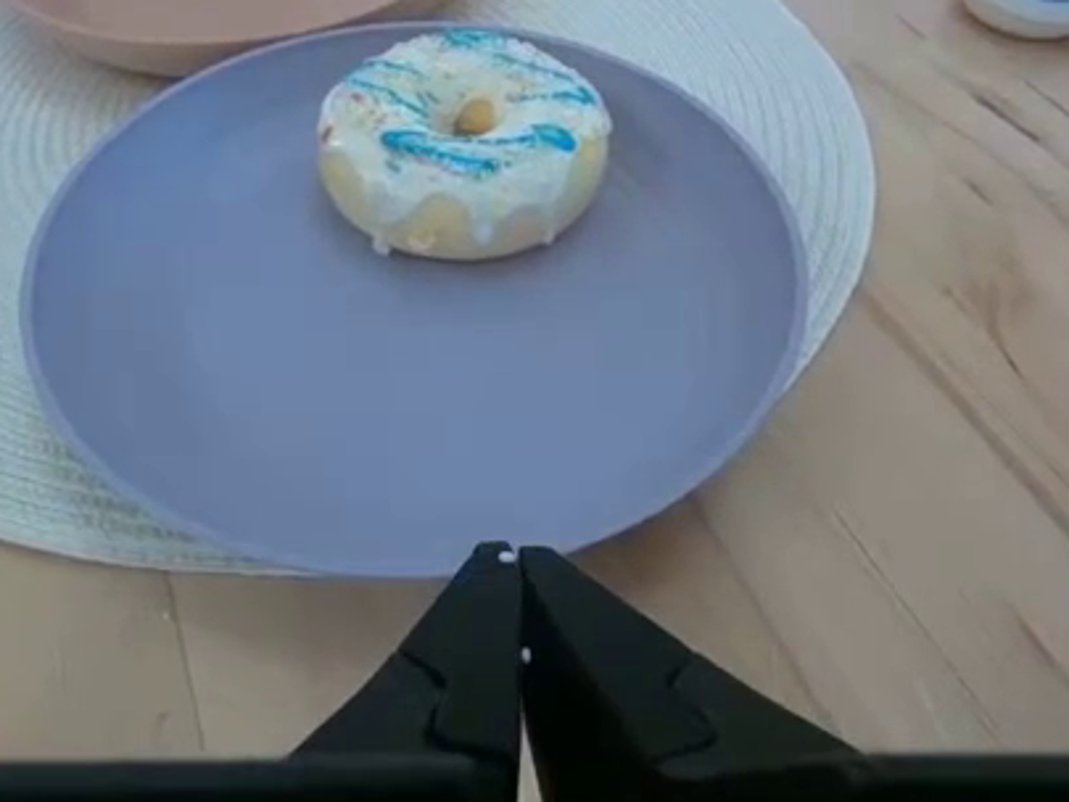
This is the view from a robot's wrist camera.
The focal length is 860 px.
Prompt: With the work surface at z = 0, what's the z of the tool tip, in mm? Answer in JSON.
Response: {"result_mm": 75}

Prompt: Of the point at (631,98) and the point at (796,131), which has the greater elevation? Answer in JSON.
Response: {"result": "point at (631,98)"}

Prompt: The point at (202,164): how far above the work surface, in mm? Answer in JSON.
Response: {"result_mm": 16}

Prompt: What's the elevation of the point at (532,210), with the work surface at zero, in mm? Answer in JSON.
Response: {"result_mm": 26}

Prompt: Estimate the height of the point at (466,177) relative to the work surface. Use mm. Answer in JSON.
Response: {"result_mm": 34}

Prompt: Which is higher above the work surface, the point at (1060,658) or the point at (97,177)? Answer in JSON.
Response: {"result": "point at (97,177)"}

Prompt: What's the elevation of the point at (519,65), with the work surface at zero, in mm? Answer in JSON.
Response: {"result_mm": 35}

